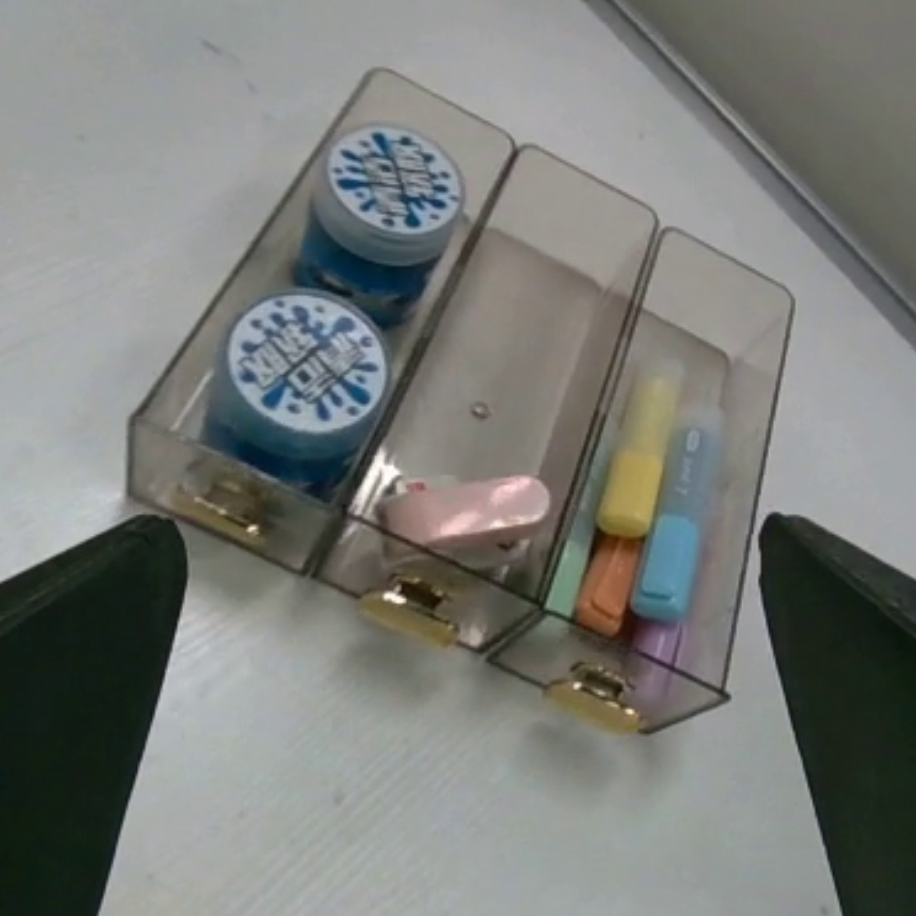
- How long is a straight line from the fingertips to the yellow highlighter @ (629,501)? I need it in centimeters. Number only.
= 27.7
- left shift needed to align gripper with the blue highlighter @ (661,599)?
= no
- If the hand keeps moving straight where it points, how far until the fingertips are level with the blue highlighter @ (661,599)? I need it in centimeters. Number only.
= 11.6
